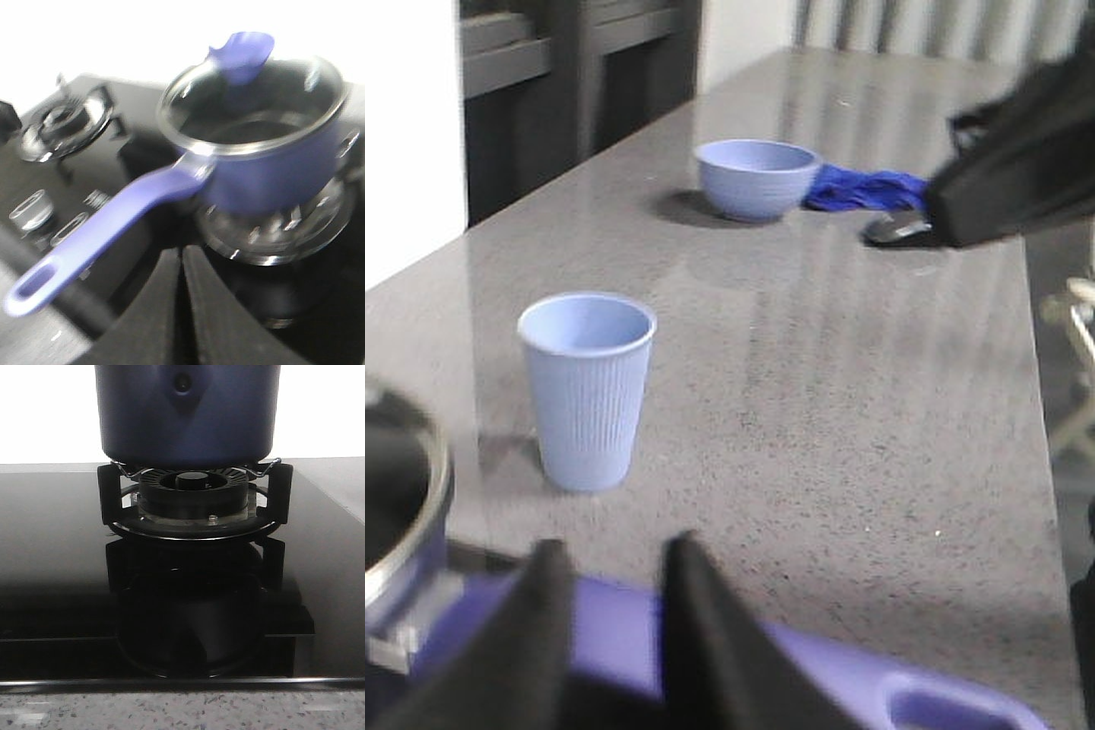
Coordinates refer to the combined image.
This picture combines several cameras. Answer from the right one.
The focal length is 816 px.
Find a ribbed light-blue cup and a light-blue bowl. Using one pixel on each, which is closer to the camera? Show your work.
Ribbed light-blue cup: at (582, 389), depth ≈ 47.9 cm
Light-blue bowl: at (755, 177), depth ≈ 93.3 cm
Comparison: 47.9 < 93.3
Answer: ribbed light-blue cup
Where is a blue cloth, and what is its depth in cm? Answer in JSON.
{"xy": [867, 187], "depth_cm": 107.6}
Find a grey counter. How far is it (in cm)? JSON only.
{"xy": [833, 382], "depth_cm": 65.5}
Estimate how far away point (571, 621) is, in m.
0.102
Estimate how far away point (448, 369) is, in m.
0.634
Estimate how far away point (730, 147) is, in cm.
105.0
